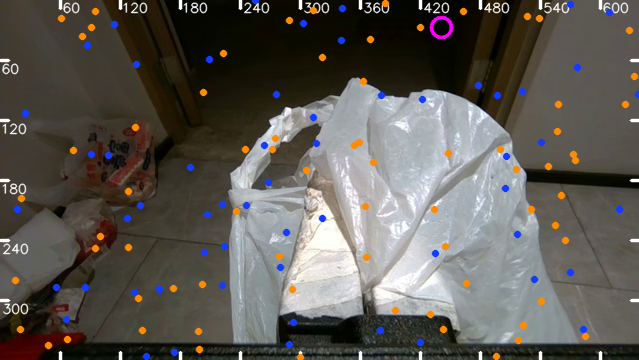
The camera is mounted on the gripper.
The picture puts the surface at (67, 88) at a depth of 103.8 centimeters.
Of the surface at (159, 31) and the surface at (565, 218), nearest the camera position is the surface at (565, 218).
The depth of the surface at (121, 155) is 101.1 centimeters.
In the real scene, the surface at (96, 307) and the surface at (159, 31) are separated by 89.5 centimeters, point to point.
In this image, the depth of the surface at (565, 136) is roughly 90.9 centimeters.
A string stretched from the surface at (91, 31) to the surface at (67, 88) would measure 21.4 centimeters.
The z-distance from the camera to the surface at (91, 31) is 95.5 centimeters.
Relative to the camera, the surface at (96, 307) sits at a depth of 82.4 centimeters.
